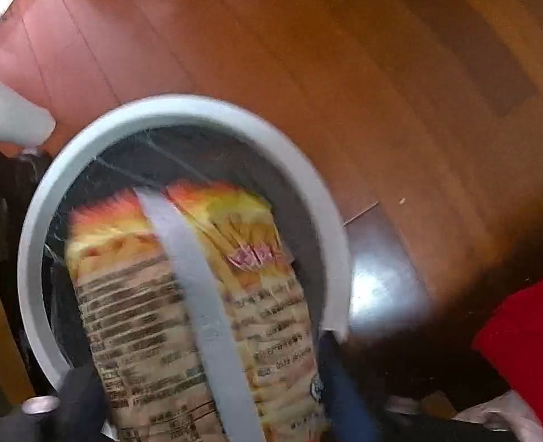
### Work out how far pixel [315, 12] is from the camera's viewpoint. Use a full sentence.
The range from the camera to pixel [315, 12] is 0.485 metres.

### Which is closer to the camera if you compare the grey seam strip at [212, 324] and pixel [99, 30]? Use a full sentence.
Between pixel [99, 30] and the grey seam strip at [212, 324], the nearer to the camera turns out to be the grey seam strip at [212, 324].

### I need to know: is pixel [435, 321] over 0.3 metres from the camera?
Yes

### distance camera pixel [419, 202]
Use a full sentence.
From the viewpoint of this photo, pixel [419, 202] is 0.447 metres away.

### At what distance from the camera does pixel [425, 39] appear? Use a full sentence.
The camera depth at pixel [425, 39] is 0.456 metres.

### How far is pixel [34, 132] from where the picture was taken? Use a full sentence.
The range from the camera to pixel [34, 132] is 0.499 metres.

